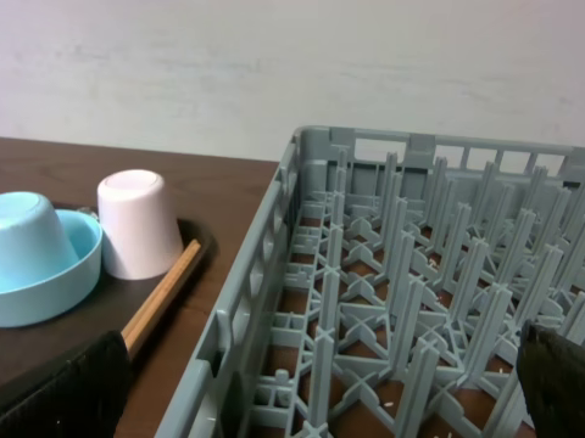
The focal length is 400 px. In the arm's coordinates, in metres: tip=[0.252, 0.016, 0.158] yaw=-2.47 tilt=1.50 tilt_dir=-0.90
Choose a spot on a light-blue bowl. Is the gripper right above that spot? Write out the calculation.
Light-blue bowl: at (23, 305)
Where the gripper would land: below the picture
Offset right in the picture ≈ -0.213 m
Offset up in the picture ≈ 0.154 m
Picture right, in the arm's axes = (cos(yaw), sin(yaw)) = (cos(-2.47), sin(-2.47)) = (-0.783, -0.622)
Picture up, in the arm's axes = (-sin(yaw), cos(yaw)) = (0.622, -0.783)
Move = offset right × picture right + offset up × picture up = -0.213 × (-0.783, -0.622) + 0.154 × (0.622, -0.783) = (0.263, 0.012) m
Target = tip + move = (0.252, 0.016) + (0.263, 0.012) = (0.515, 0.028) m
Length of the move = √(0.263² + 0.012²) = 0.263 m
Lined up (within 0.02 m)? 0.263 ≥ 0.02, so no
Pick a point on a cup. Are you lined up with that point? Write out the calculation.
Cup: at (143, 242)
Where the gripper would land: below the picture
Offset right in the picture ≈ -0.149 m
Offset up in the picture ≈ 0.226 m
Picture right, in the arm's axes = (cos(yaw), sin(yaw)) = (cos(-2.47), sin(-2.47)) = (-0.783, -0.622)
Picture up, in the arm's axes = (-sin(yaw), cos(yaw)) = (0.622, -0.783)
Move = offset right × picture right + offset up × picture up = -0.149 × (-0.783, -0.622) + 0.226 × (0.622, -0.783) = (0.257, -0.084) m
Target = tip + move = (0.252, 0.016) + (0.257, -0.084) = (0.509, -0.068) m
Length of the move = √(0.257² + (-0.084)²) = 0.270 m
Lined up (within 0.02 m)? 0.270 ≥ 0.02, so no
